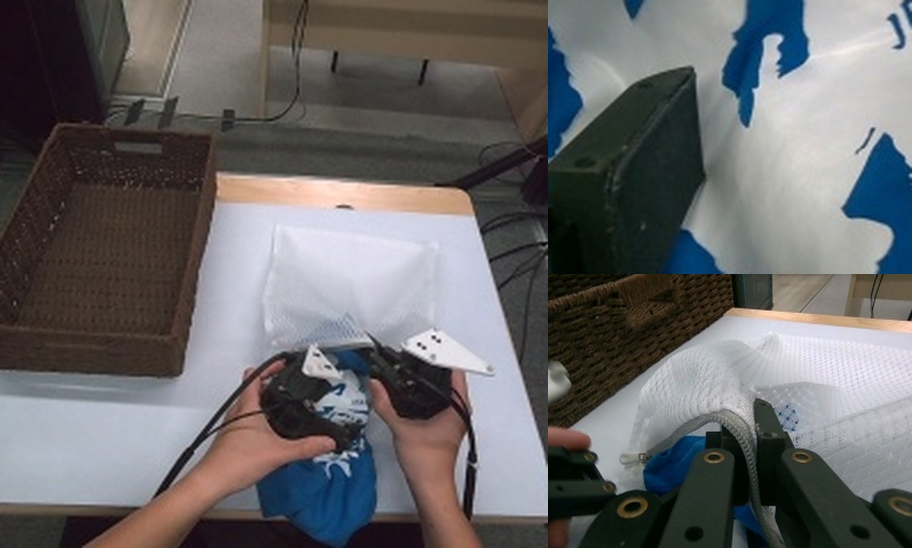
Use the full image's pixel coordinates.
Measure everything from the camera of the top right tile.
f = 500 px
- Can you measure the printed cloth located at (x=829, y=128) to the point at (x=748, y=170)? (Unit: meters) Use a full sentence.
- The Euclidean distance from the printed cloth located at (x=829, y=128) to the point at (x=748, y=170) measures 0.017 m.
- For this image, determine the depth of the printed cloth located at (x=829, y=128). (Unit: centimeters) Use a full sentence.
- The estimated depth of the printed cloth located at (x=829, y=128) from the camera is 9.2 cm.
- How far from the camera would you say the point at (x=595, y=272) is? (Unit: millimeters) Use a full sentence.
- The distance from the camera to the point at (x=595, y=272) is 74 mm.
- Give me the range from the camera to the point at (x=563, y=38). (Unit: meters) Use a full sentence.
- The camera sees the point at (x=563, y=38) at a depth of 0.118 m.
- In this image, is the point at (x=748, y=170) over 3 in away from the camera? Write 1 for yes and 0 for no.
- 1
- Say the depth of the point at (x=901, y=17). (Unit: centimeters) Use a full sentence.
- In this image, the depth of the point at (x=901, y=17) is roughly 10.1 cm.
